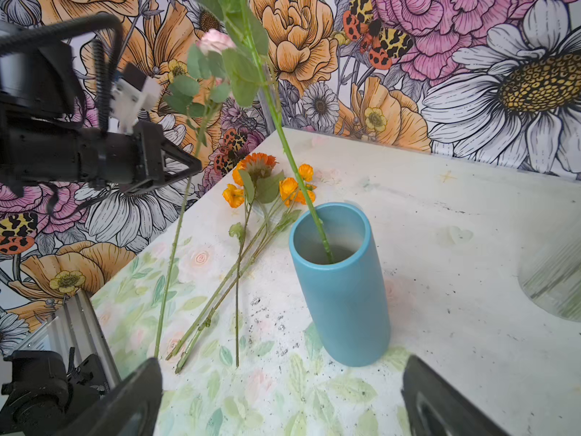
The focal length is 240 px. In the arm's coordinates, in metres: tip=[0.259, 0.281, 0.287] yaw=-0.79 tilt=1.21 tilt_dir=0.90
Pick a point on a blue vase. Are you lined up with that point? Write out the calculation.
Blue vase: at (340, 282)
Where the gripper would land, going straight down: (349, 433)
Offset right in the image ≈ 0.026 m, ignoring height (the point only appears left of the landing spot because of the viewpoint)
Offset up in the image ≈ 0.077 m
Image right, in the arm's axes = (cos(yaw), sin(yaw)) = (cos(-0.79), sin(-0.79)) = (0.704, -0.710)
Image up, in the arm's axes = (-sin(yaw), cos(yaw)) = (0.710, 0.704)
Move = offset right × image right + offset up × image up = 0.026 × (0.704, -0.710) + 0.077 × (0.710, 0.704) = (0.073, 0.036) m
New position = tip + move = (0.259, 0.281) + (0.073, 0.036) = (0.332, 0.317) m
Distance to move = √(0.073² + 0.036²) = 0.081 m
Lined up (within 0.02 m)? 0.081 ≥ 0.02, so no
